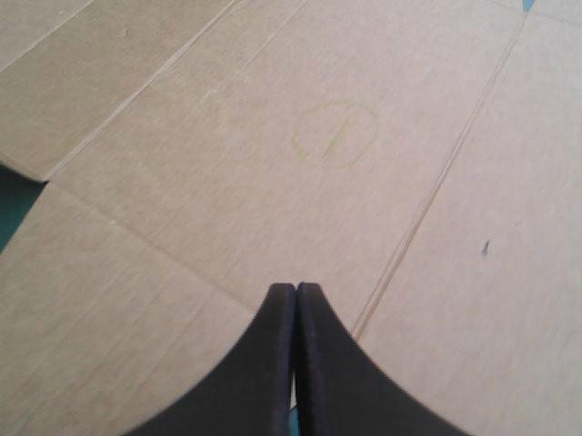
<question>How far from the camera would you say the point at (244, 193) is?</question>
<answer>25.8 centimeters.</answer>
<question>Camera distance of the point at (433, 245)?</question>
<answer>23.7 centimeters.</answer>
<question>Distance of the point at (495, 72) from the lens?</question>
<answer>30.3 centimeters.</answer>
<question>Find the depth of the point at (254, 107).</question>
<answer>29.3 centimeters.</answer>
